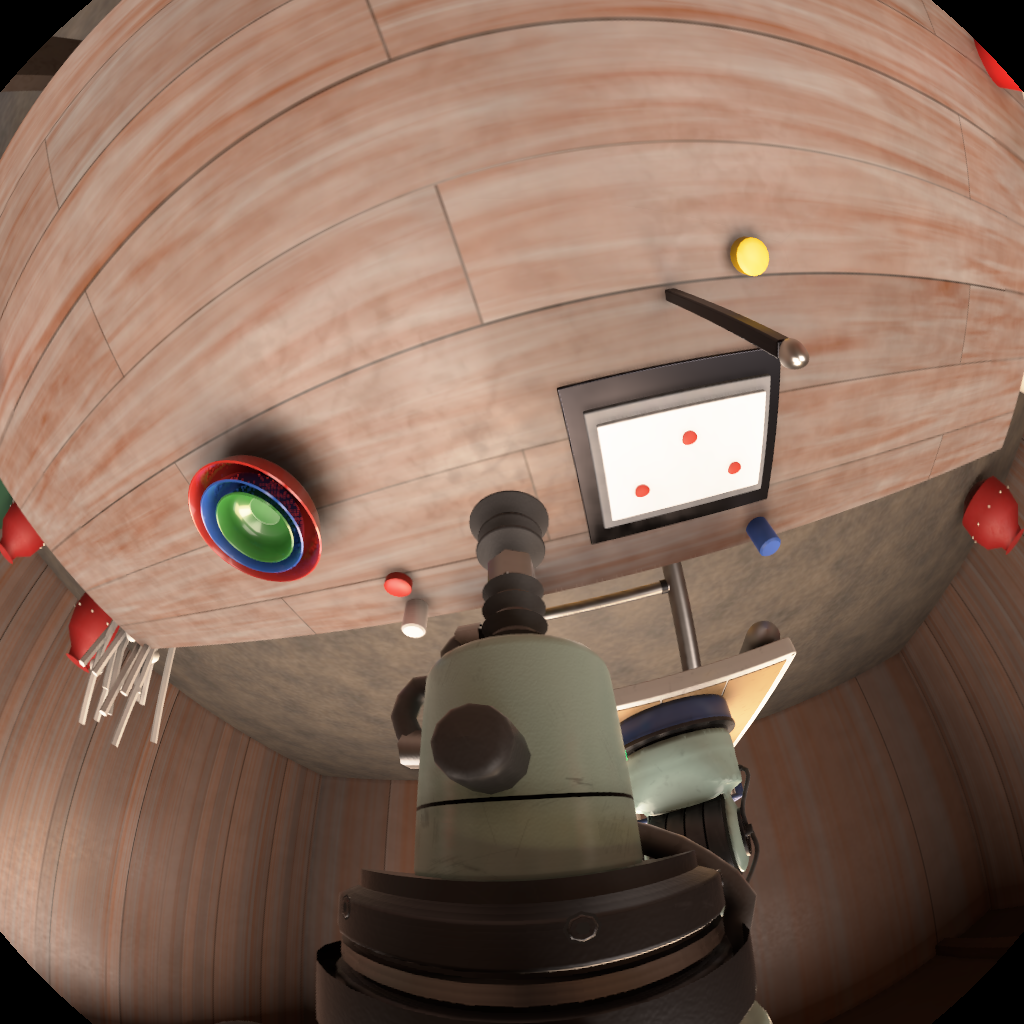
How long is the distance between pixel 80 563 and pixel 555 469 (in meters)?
1.053

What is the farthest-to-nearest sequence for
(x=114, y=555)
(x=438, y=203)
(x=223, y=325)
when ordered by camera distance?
1. (x=114, y=555)
2. (x=223, y=325)
3. (x=438, y=203)

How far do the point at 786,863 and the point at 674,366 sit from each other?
15.849 ft

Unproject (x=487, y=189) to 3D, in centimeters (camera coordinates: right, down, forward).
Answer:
(-2.1, -27.0, 25.8)

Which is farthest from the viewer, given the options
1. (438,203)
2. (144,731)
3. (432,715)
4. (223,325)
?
(144,731)

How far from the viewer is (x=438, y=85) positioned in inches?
7.45

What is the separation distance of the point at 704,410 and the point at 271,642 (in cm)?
252.7

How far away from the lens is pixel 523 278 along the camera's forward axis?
311 millimetres

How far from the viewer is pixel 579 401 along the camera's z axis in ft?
1.261

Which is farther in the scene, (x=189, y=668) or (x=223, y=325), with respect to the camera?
(x=189, y=668)

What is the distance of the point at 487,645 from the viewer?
6.9 cm

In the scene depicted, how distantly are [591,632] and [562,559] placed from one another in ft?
5.321

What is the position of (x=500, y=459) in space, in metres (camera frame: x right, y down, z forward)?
(-0.012, -0.057, 0.430)

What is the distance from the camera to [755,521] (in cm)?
49.4

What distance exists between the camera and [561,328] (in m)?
0.342

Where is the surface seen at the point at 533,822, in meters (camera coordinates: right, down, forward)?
(0.003, 0.043, 0.043)

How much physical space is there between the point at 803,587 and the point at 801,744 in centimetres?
283.4

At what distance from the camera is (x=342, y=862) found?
328.0cm

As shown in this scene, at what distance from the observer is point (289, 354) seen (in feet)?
1.106

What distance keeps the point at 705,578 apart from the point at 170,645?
6.921 feet

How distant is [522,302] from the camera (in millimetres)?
325

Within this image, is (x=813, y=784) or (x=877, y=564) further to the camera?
(x=813, y=784)

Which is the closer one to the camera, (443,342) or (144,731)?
(443,342)
